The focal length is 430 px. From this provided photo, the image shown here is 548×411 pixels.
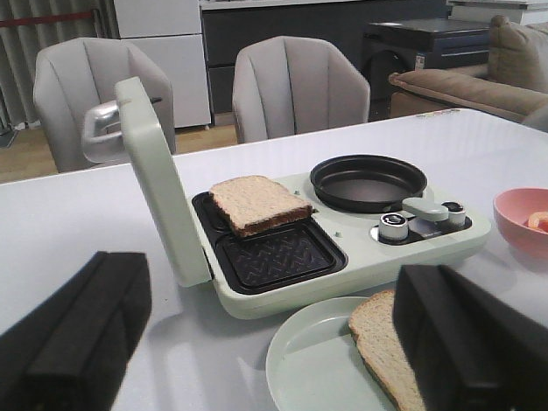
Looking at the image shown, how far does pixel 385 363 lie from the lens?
1.344ft

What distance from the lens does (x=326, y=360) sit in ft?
1.40

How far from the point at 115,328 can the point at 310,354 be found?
373mm

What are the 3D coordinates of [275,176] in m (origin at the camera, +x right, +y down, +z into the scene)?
(0.003, -0.056, 0.819)

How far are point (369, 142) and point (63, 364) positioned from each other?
3.086ft

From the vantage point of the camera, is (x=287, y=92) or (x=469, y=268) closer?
(x=469, y=268)

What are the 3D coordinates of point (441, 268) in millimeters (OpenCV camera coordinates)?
(40, 15, 103)

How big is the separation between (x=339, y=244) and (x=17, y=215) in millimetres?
549

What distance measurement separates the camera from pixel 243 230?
1.693 feet

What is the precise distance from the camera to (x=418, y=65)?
2058 millimetres

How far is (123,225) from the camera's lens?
67.9 centimetres

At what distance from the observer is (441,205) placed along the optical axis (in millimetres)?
498

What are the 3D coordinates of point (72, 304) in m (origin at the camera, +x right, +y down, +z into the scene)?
(-0.041, 0.020, 0.088)

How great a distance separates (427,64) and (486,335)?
2183 mm

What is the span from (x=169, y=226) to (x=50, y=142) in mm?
1375

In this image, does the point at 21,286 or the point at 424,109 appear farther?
the point at 424,109

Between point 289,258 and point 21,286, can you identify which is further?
point 21,286

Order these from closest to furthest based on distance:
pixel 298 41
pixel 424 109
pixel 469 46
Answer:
pixel 298 41, pixel 424 109, pixel 469 46

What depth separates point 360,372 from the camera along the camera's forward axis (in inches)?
16.43

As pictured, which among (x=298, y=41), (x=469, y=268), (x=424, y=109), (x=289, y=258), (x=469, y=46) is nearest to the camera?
(x=289, y=258)

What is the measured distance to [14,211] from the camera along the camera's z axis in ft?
2.41

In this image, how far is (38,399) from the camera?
0.234ft

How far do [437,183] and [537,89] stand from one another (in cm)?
145.3
